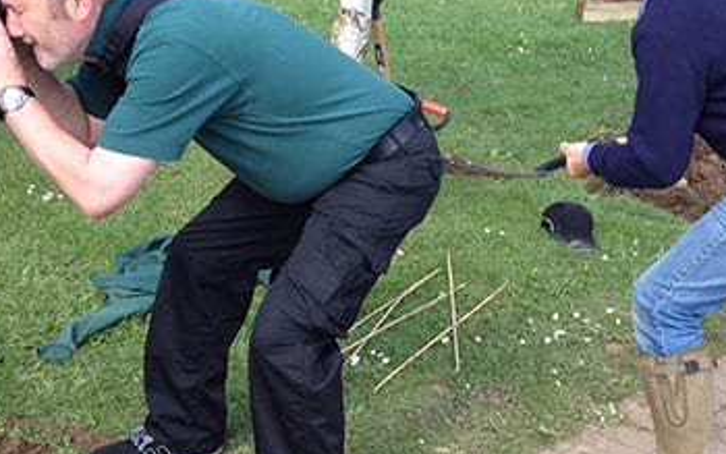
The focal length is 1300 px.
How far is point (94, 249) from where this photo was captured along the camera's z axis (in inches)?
224

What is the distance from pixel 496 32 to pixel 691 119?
7.69 meters

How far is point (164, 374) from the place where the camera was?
158 inches

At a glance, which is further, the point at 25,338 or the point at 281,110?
the point at 25,338

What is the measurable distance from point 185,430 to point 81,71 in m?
1.17

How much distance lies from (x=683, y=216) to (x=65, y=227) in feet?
10.3

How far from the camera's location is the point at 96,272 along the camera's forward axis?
5.49 m

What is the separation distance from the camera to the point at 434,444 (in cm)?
431

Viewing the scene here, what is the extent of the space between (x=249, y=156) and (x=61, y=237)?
8.68 feet

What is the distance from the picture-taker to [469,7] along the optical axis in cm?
1236

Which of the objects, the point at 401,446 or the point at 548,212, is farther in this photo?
the point at 548,212

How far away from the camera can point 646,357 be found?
149 inches

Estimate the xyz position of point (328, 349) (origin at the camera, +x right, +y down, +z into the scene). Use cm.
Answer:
(-9, 33, 351)

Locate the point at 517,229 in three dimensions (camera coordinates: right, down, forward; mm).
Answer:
(757, 9, 6341)

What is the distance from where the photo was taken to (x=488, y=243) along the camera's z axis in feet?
20.1

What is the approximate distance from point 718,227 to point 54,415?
88.3 inches

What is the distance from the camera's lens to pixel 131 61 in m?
3.13

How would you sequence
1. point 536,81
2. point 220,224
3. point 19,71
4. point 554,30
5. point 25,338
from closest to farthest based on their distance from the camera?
point 19,71
point 220,224
point 25,338
point 536,81
point 554,30

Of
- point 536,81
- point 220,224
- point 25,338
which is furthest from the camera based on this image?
point 536,81

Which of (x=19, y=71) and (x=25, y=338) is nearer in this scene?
(x=19, y=71)

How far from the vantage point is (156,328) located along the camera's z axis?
157 inches

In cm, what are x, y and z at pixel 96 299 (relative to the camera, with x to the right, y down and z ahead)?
(-104, 29, 523)

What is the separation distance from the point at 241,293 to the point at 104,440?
0.73m
